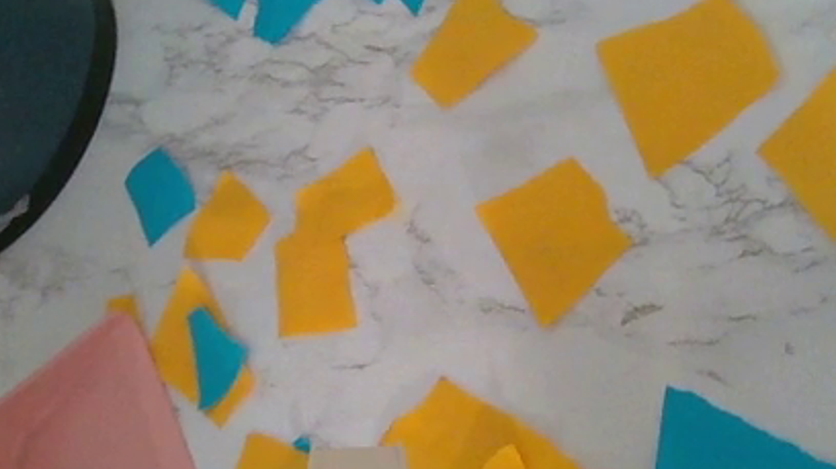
Q: is the paper scraps more than 2.5 cm across
Answer yes or no.
A: yes
Q: Should the paper scraps be moved right or left so that it lands in the horizontal middle of the photo?
A: left
